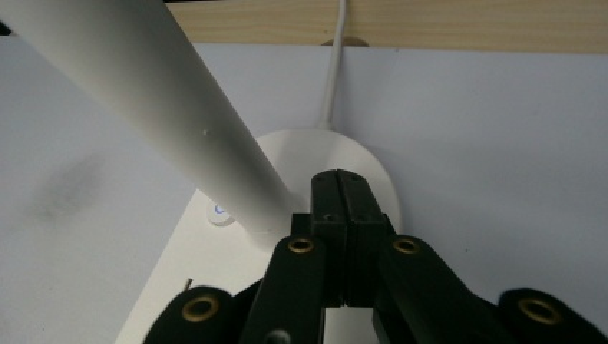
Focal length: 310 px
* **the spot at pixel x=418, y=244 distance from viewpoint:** 2.7 in.
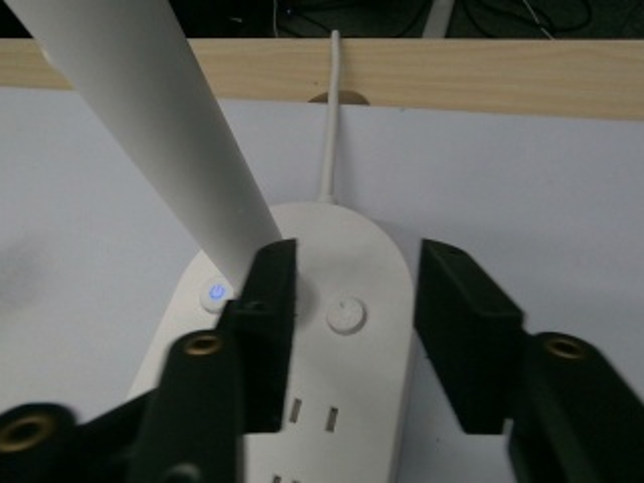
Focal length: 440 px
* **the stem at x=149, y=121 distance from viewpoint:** 3.2 in.
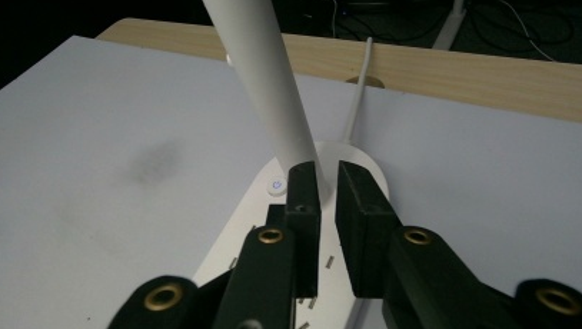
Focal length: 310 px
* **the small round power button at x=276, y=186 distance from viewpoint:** 8.7 in.
